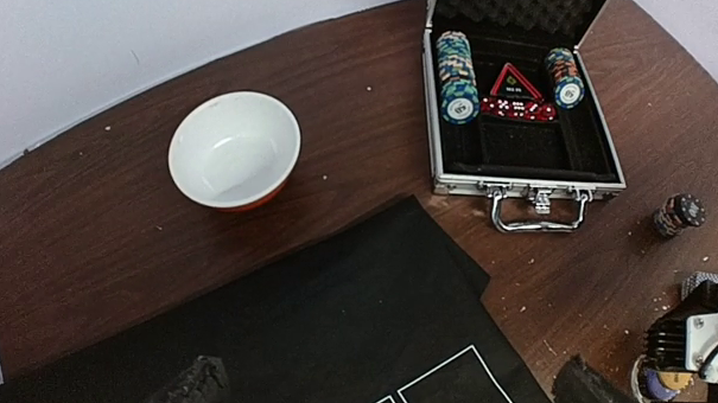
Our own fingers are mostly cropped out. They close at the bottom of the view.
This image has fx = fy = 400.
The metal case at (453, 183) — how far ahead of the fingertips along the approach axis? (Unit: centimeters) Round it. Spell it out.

twenty-six centimetres

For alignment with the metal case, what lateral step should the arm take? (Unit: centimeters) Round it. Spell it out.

five centimetres to the right

